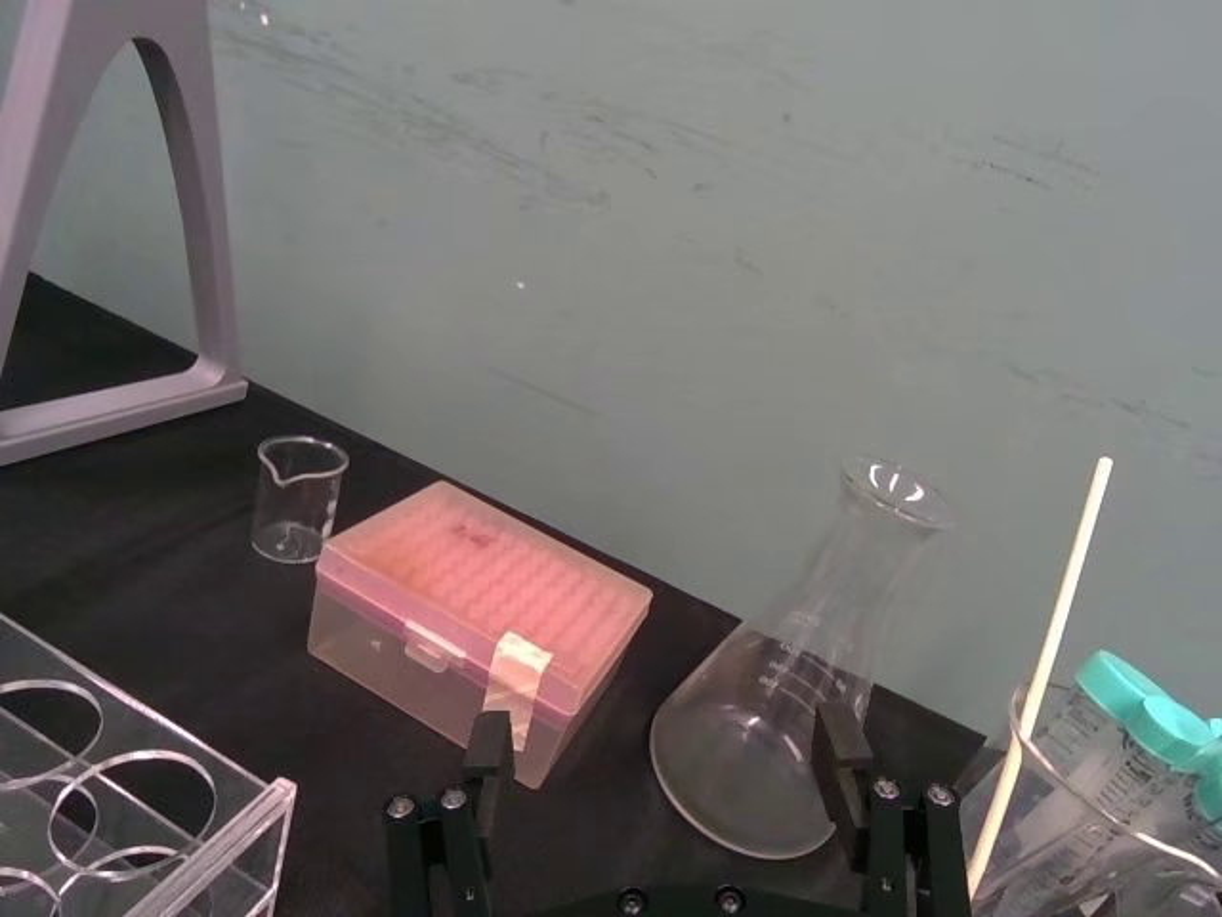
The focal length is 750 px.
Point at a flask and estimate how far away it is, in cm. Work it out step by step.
Pixel: (774, 709)
Edges: (718, 844), (859, 464)
Apparent size = sqrt((859 - 718)^2 + (844 - 464)^2) = 405 px
True size ≈ 15.3 cm
Distance = focal length * true size / apparent size = 750 * 15.3 / 405 = 28.3 cm
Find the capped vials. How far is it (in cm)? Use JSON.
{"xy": [1144, 713], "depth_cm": 24.6}
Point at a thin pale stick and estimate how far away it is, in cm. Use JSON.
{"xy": [1051, 633], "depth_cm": 28.0}
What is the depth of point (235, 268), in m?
0.789
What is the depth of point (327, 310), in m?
0.769
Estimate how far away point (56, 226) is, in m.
0.846
